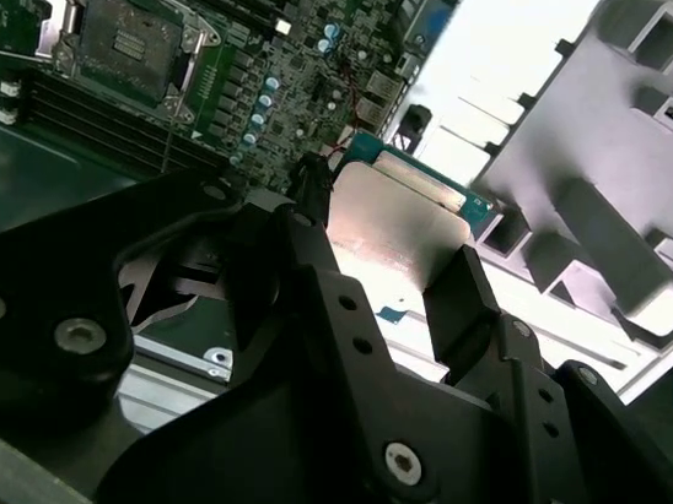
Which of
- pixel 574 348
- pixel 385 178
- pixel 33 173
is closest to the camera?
pixel 385 178

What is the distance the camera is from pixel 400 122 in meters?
0.178

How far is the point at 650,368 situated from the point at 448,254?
41.8 centimetres

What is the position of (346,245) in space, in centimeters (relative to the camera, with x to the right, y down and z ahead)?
(0.3, -0.2, 14.7)

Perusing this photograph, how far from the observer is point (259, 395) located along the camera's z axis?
0.071 metres

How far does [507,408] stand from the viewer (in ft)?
0.287

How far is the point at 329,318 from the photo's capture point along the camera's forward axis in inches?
3.16

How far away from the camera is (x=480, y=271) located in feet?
0.456

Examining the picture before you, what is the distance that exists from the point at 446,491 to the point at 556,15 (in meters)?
0.327

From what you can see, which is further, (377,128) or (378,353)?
(377,128)

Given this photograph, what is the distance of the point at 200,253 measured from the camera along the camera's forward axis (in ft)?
0.340

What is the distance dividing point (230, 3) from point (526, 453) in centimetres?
30.3

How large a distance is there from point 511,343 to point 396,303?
0.052 m

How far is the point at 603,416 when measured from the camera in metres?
0.098

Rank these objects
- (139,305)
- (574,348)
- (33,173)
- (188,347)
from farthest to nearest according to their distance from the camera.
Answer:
(574,348)
(33,173)
(188,347)
(139,305)

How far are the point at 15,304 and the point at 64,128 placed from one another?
1.082 ft

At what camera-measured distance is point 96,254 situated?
0.255ft

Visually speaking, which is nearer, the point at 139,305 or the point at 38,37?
the point at 139,305

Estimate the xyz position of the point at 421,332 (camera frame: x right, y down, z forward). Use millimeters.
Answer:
(79, 75, 445)

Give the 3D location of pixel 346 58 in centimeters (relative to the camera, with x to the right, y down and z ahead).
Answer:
(0.7, -12.3, 30.8)

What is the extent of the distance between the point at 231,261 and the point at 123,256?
0.093 feet

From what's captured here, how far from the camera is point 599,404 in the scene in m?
0.100

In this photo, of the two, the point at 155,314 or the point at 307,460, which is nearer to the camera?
the point at 307,460
